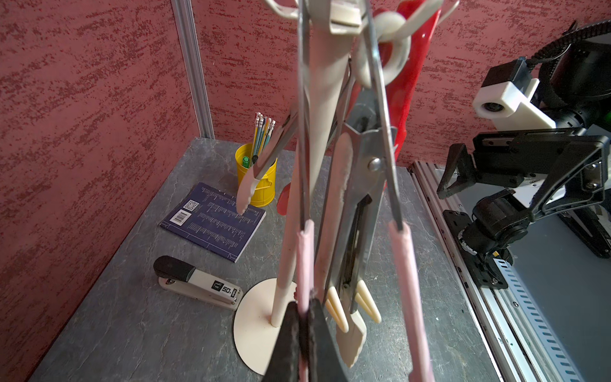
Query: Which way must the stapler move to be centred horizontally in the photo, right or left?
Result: right
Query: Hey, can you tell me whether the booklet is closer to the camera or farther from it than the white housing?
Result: farther
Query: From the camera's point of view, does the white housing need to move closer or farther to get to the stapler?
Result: farther
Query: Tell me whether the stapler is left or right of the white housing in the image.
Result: left
